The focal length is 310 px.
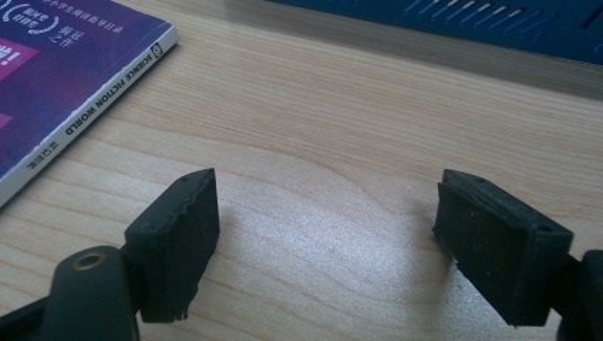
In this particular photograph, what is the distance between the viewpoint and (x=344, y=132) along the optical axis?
0.397 ft

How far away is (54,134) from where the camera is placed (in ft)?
0.36

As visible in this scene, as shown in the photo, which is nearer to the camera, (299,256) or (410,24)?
(299,256)

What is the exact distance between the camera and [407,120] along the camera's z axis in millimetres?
124

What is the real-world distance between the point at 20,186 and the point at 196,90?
2.80 inches

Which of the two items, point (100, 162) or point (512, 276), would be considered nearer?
point (512, 276)

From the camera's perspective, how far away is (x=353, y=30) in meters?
0.15

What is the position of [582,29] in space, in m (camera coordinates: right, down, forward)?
(0.117, -0.059, 0.127)

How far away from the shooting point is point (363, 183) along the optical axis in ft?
0.36

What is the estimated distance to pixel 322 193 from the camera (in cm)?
10.9

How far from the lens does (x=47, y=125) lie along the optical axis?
0.365 feet

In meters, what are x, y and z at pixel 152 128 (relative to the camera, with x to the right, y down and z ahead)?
(-0.059, -0.017, 0.123)

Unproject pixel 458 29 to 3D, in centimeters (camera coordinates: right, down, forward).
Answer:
(7.4, -6.6, 14.2)

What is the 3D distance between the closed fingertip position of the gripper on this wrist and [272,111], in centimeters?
4.1

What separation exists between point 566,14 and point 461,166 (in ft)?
0.26

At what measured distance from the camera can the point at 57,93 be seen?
4.67 inches

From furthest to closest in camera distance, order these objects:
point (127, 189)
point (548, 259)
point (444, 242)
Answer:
point (127, 189) > point (444, 242) > point (548, 259)

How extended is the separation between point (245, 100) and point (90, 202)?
69 mm

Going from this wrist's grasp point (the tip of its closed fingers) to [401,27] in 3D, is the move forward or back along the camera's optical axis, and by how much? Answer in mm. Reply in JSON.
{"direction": "forward", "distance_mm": 37}

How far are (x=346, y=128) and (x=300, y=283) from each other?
0.06 metres

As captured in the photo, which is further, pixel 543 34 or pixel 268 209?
pixel 543 34

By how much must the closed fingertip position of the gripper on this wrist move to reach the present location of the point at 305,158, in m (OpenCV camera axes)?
(-0.007, -0.013, 0.003)

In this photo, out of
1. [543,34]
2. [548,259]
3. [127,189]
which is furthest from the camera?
[543,34]

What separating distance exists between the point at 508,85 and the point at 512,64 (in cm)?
1.4

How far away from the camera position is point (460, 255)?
7.9 centimetres

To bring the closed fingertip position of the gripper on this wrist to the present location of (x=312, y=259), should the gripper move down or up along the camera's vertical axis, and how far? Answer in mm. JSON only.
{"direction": "down", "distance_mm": 20}

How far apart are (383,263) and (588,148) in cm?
9.4
